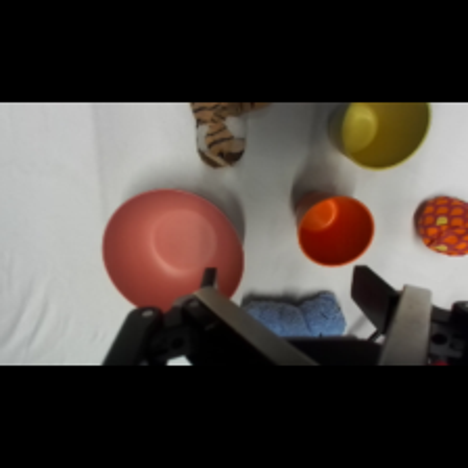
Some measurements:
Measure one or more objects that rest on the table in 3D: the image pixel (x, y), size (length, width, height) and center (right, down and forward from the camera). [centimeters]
1. orange cup: [333, 230], [7.9, 7.4, 7.7], [11.0, -1.4, 29.8] cm
2. pink bowl: [159, 245], [16.1, 14.9, 5.5], [-7.6, 1.6, 33.1] cm

